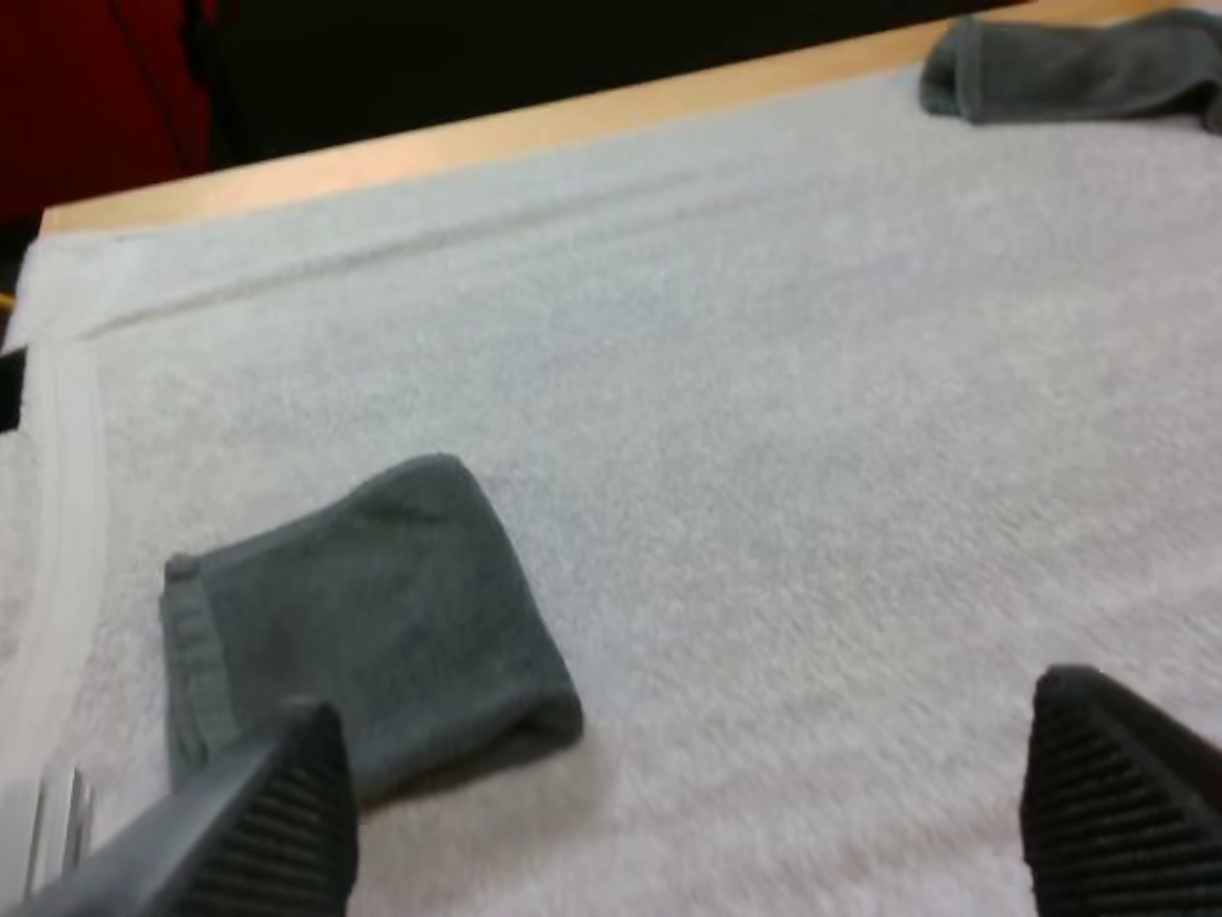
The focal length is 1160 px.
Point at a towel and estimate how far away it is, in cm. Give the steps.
Position in the image: (384, 606)
Opposite edges: (171, 733), (528, 587)
Apparent size = √((528 - 171)² + (733 - 587)²) = 386 px
Real size ≈ 14.1 cm
Depth = focal length · real size / apparent size = 1160 · 14.1 / 386 = 42.4 cm
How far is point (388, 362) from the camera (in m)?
0.606
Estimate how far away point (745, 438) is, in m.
0.539
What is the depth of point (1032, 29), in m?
0.713
